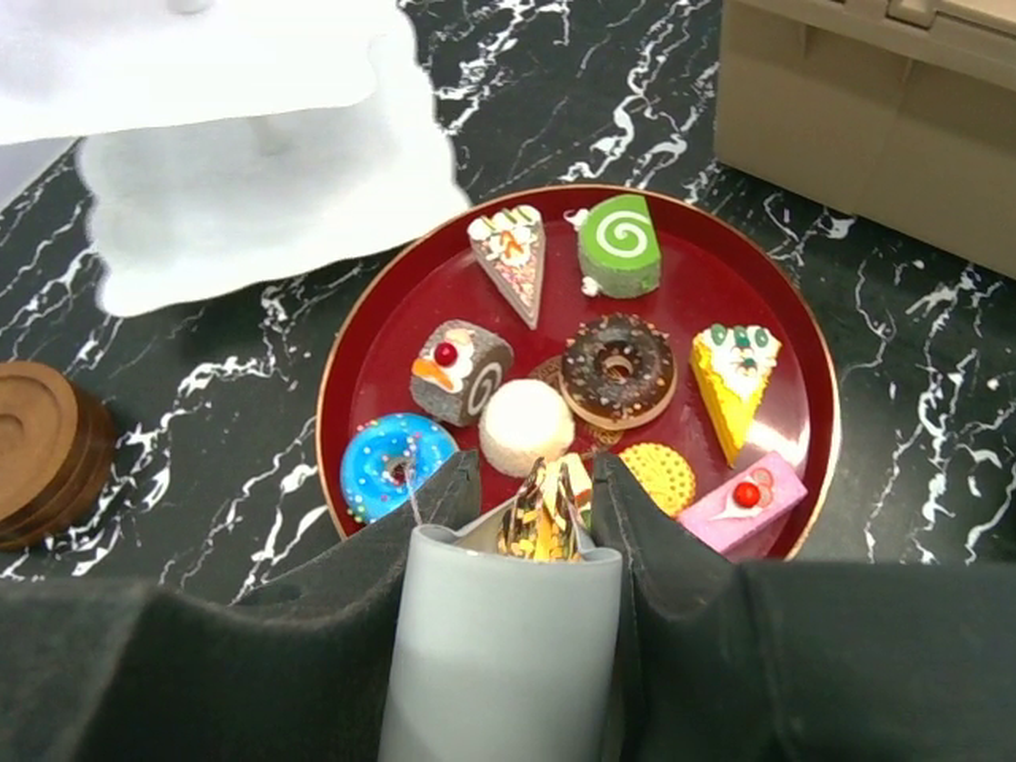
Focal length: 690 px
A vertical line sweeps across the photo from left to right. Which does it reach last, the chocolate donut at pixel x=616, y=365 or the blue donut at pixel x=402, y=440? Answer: the chocolate donut
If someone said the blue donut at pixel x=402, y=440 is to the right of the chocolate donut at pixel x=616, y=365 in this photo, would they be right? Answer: no
